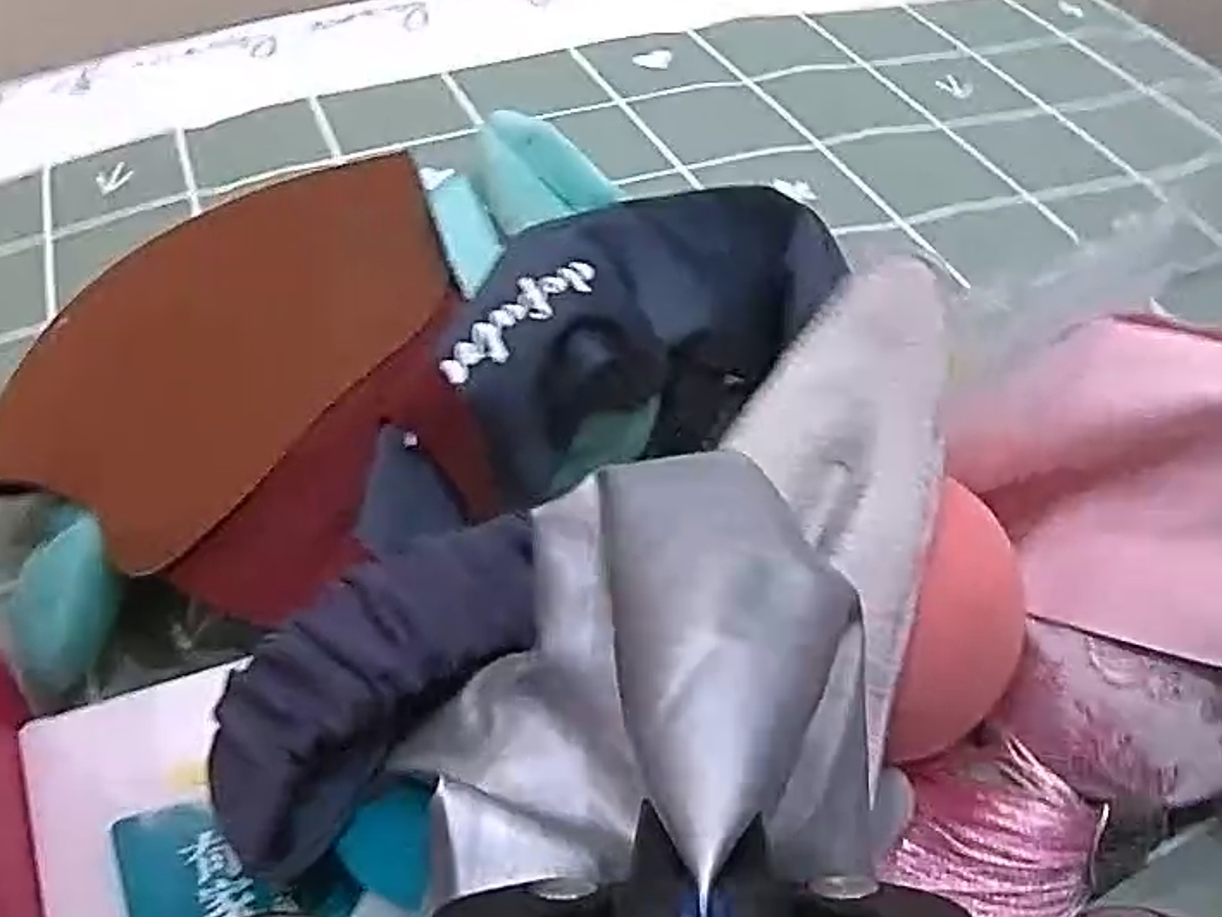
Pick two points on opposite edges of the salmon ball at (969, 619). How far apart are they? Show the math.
Actual size ~ 4.0 cm
Endpoints: (943, 752), (991, 512)
Apparent size = sqrt((991 - 943)**2 + (752 - 512)**2) = 245 px
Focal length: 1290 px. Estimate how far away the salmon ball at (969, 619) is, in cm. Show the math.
Depth = focal length * actual size / apparent size = 1290 * 4.0 / 245 = 21.1 cm
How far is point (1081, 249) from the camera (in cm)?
35.1
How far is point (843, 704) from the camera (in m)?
0.145
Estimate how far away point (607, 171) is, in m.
0.368
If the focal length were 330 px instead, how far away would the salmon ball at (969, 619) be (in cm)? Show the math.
Depth = focal length * actual size / apparent size = 330 * 4.0 / 245 = 5.4 cm
